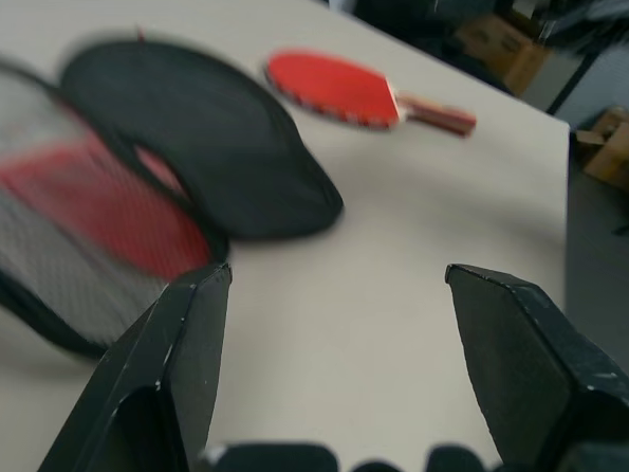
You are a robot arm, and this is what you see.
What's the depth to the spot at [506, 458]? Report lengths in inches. approx. 2.9 in
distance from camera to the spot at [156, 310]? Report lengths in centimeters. approx. 7.2 cm
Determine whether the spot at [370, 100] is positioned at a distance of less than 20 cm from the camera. nope
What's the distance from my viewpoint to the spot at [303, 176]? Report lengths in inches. approx. 12.8 in
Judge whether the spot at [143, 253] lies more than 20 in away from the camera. nope
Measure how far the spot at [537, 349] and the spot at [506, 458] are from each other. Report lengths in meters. approx. 0.023 m
